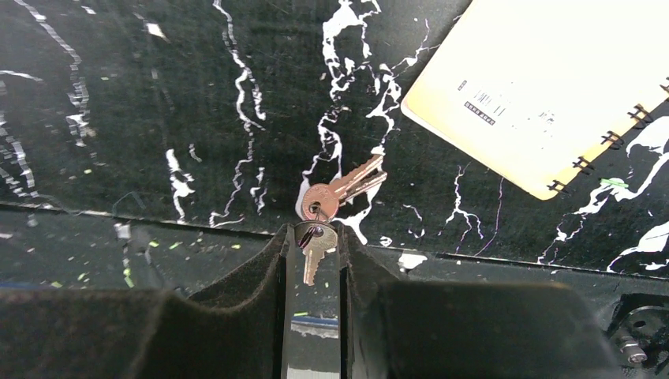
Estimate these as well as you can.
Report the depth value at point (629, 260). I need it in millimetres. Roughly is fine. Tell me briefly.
Its depth is about 181 mm.

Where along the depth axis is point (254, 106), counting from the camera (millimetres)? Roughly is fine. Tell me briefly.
About 149 mm.

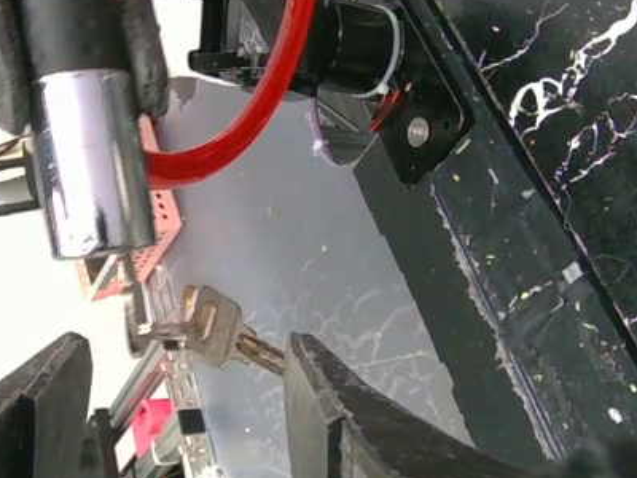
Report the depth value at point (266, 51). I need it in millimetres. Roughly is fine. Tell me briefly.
Its depth is about 411 mm.

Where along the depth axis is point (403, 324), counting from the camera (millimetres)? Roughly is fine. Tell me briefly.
About 499 mm.

